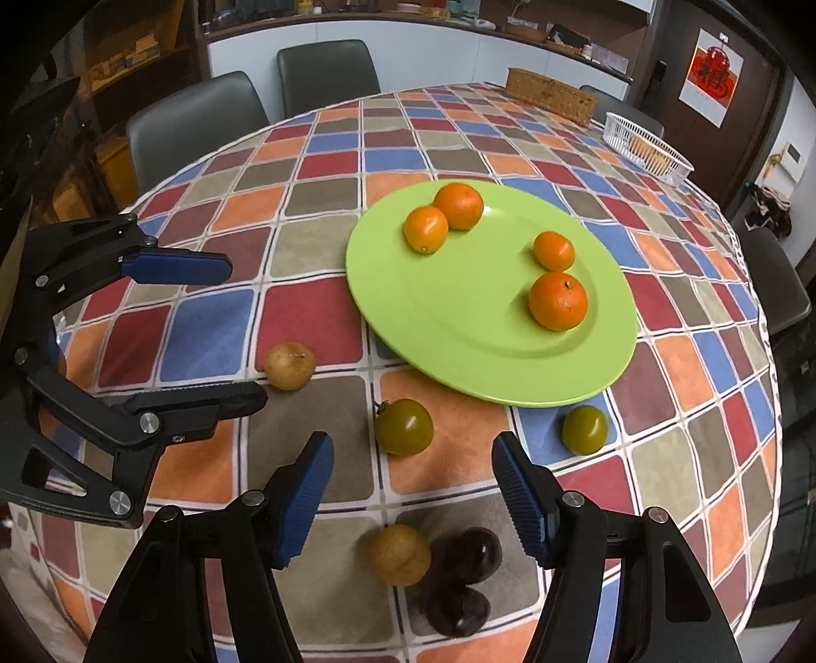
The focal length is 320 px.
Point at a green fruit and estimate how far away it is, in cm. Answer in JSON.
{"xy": [403, 424], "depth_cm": 13.9}
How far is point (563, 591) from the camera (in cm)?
4.6
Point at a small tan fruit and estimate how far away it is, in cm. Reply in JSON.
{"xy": [290, 362], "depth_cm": 15.0}
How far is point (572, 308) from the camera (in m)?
0.175
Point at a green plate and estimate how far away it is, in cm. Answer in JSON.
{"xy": [452, 309], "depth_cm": 19.8}
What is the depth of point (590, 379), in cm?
16.2
